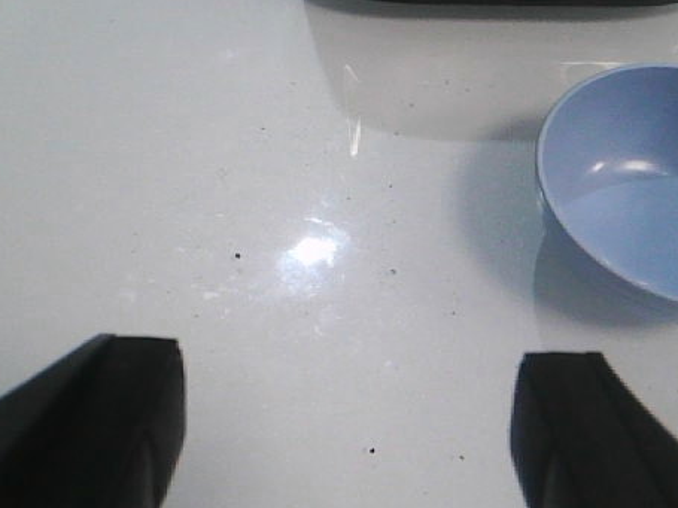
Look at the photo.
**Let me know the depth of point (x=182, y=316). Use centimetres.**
About 35.0 centimetres.

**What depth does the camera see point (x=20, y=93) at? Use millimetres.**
That's 426 millimetres.

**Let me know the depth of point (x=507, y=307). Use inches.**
The depth is 13.8 inches.

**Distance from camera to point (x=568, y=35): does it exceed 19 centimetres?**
Yes

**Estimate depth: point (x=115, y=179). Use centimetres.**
39.3 centimetres, roughly.

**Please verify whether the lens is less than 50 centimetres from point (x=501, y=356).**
Yes

